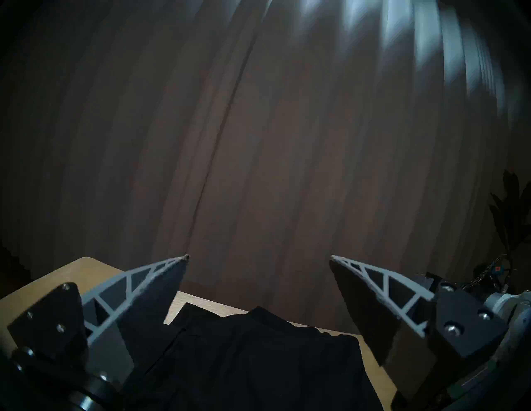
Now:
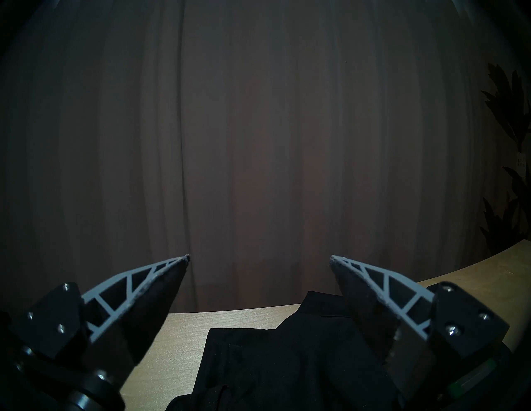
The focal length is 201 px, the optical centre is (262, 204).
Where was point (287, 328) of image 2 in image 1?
[232, 319]
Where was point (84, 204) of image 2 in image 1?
[119, 179]
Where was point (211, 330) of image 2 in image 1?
[186, 303]
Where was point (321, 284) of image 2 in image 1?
[284, 317]
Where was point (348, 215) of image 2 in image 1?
[328, 267]
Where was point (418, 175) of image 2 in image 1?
[401, 254]
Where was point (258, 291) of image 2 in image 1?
[229, 303]
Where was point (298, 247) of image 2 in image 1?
[276, 279]
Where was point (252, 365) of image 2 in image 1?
[202, 329]
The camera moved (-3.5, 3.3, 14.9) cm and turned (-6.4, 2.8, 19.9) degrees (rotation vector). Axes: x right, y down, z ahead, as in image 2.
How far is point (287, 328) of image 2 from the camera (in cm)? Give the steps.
Match in image 1: (232, 319)
Lens distortion: too large to triangulate
Depth ~ 23.4 cm
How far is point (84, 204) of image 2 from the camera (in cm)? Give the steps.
Match in image 1: (119, 179)
Lens distortion: too large to triangulate
Depth ~ 71.0 cm
